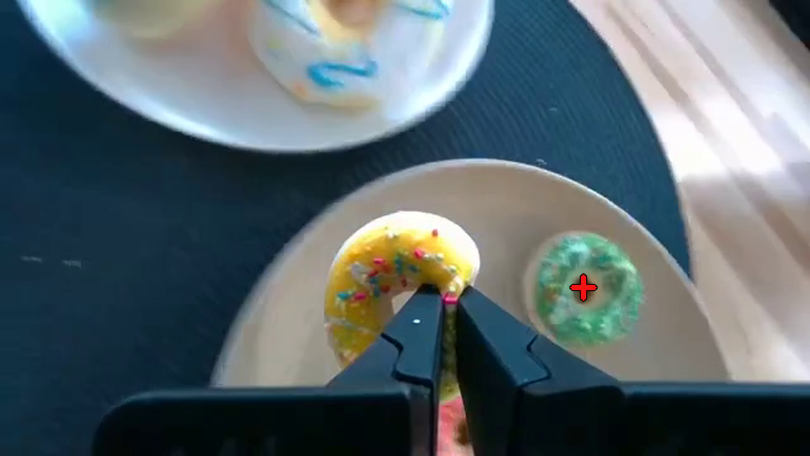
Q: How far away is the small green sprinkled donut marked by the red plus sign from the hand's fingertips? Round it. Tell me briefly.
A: Looks like 4 in.
